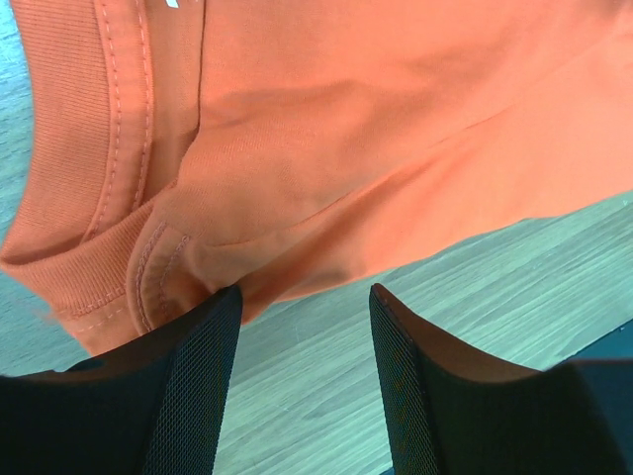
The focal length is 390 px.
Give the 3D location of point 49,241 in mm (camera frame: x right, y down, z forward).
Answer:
(-80, 0, 114)

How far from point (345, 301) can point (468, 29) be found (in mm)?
119

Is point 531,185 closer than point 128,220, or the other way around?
point 128,220

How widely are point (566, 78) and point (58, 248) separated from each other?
210mm

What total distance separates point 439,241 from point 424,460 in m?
0.122

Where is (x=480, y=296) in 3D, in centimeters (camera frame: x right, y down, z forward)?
(9.3, 3.1, 22.2)

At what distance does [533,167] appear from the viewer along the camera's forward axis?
18.3cm

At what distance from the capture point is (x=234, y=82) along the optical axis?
11.3 cm

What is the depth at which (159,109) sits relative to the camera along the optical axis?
110 mm

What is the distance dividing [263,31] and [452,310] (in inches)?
6.79

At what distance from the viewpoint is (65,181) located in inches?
4.31

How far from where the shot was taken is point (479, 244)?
20.0 cm

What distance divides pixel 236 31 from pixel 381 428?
238 millimetres

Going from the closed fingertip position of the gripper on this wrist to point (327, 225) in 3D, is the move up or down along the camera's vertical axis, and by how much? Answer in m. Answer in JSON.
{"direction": "up", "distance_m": 0.025}

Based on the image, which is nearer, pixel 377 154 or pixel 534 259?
pixel 377 154

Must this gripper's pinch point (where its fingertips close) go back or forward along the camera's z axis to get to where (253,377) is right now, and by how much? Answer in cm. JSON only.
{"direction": "forward", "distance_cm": 3.1}

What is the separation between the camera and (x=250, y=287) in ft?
0.486

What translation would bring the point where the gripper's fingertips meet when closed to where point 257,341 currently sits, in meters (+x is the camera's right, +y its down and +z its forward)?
(-0.021, 0.025, 0.021)

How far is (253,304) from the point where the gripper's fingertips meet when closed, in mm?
20

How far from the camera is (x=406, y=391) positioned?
0.084 metres

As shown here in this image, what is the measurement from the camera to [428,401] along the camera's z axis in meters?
0.066

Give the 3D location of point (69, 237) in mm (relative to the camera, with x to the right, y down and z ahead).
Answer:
(-75, -1, 116)

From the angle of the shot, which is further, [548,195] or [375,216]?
[548,195]

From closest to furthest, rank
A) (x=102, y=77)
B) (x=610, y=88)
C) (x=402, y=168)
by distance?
(x=102, y=77) < (x=402, y=168) < (x=610, y=88)

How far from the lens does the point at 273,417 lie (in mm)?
200

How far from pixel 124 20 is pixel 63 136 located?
3.5cm

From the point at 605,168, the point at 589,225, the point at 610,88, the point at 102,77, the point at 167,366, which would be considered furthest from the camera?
the point at 589,225
